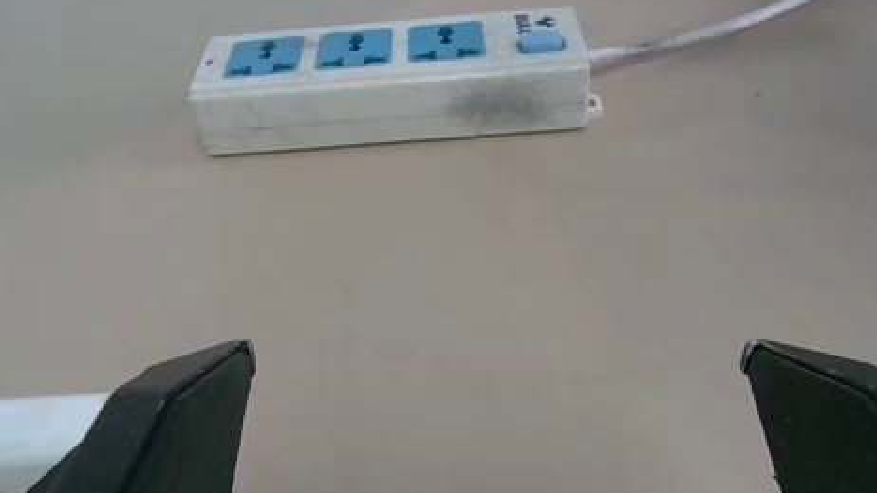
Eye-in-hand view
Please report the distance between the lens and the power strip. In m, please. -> 0.308
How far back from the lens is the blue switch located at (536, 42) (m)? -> 0.311
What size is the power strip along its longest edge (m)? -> 0.167
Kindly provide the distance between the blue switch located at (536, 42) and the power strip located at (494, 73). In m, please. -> 0.022
